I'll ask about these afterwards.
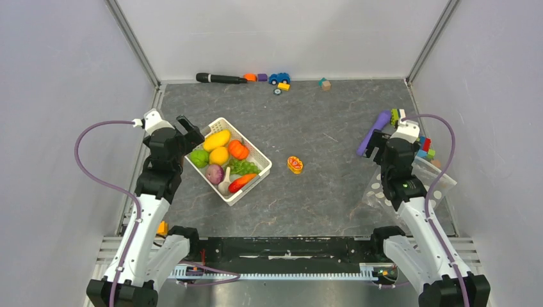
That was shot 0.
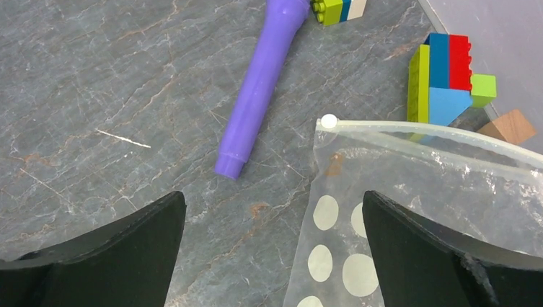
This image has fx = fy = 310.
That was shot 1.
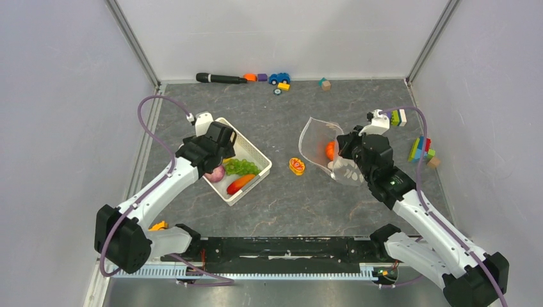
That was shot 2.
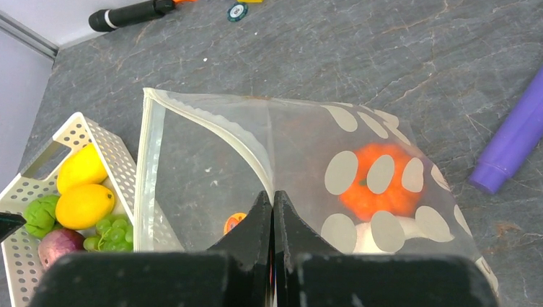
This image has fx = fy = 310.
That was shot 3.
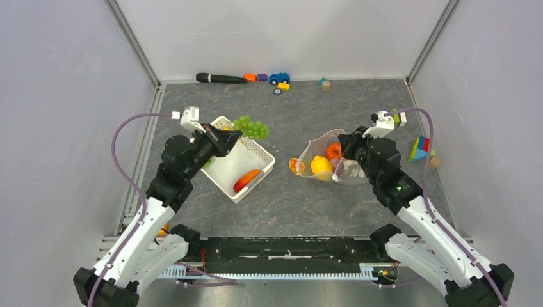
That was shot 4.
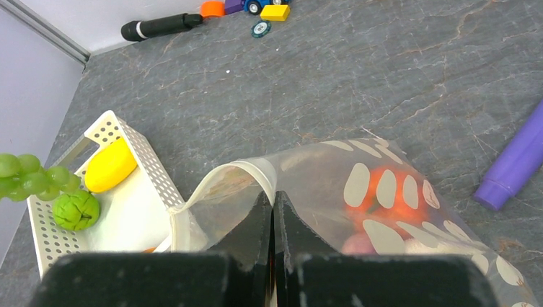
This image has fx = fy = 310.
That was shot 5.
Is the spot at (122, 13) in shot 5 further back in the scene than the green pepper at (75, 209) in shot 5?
yes

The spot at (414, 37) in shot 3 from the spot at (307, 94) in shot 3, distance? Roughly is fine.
15 centimetres

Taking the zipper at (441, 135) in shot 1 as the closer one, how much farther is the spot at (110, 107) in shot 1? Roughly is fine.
7 centimetres

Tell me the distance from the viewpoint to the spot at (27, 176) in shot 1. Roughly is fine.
34 centimetres

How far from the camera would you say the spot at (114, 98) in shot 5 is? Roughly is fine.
69 centimetres

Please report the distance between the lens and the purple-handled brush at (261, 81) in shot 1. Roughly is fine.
31 centimetres

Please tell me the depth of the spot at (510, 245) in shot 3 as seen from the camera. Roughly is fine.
27 centimetres

